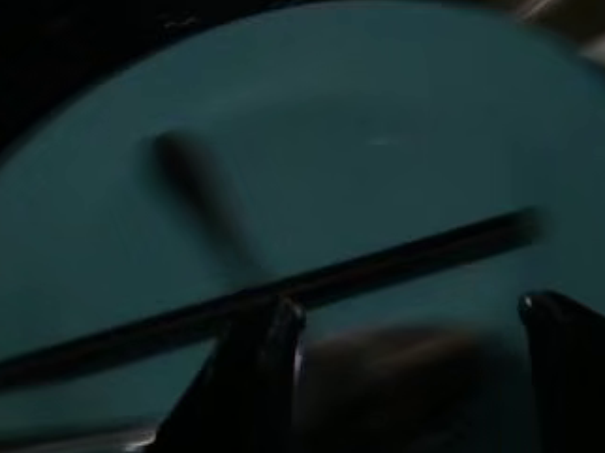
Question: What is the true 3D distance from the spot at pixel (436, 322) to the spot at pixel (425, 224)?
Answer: 4.0 cm

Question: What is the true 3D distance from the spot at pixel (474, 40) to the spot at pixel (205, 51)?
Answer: 10.4 cm

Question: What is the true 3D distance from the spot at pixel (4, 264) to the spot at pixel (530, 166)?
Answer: 16.4 cm

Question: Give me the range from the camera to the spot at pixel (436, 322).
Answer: 18.4 cm

